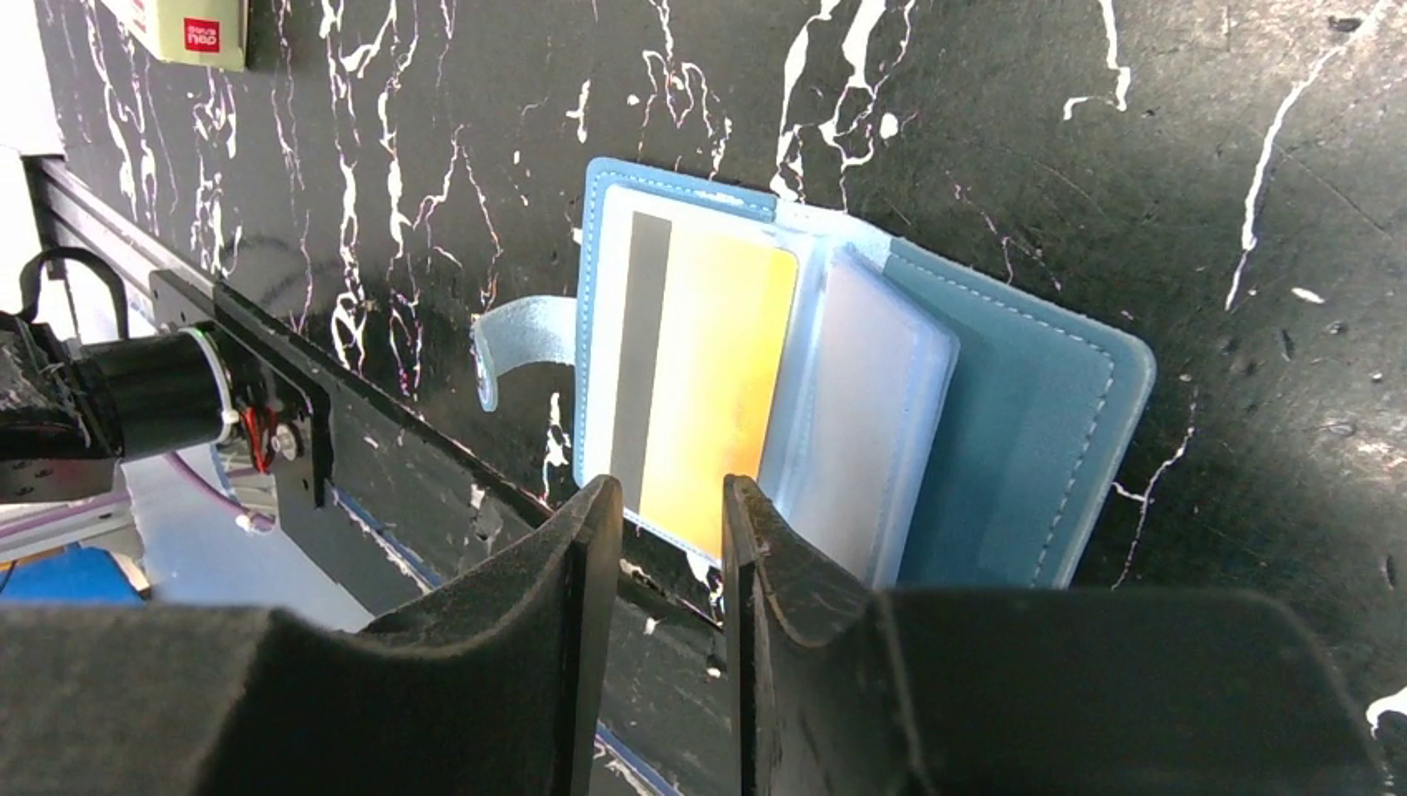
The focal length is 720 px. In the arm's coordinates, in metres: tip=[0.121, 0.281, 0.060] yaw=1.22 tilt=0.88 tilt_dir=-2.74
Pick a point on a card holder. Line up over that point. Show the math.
Card holder: at (984, 385)
Spot straight below the gripper: (764, 446)
Offset right in the picture ≈ 0.048 m
Offset up in the picture ≈ 0.022 m
Picture right, in the arm's axes = (cos(yaw), sin(yaw)) = (cos(1.22), sin(1.22)) = (0.344, 0.939)
Picture up, in the arm's axes = (-sin(yaw), cos(yaw)) = (-0.939, 0.344)
Move = offset right × picture right + offset up × picture up = 0.048 × (0.344, 0.939) + 0.022 × (-0.939, 0.344) = (-0.004, 0.053) m
New position = tip + move = (0.121, 0.281) + (-0.004, 0.053) = (0.117, 0.334) m
Length of the move = √((-0.004)² + 0.053²) = 0.053 m
Lined up to begin with (within 0.02 m)? 0.053 ≥ 0.02, so no
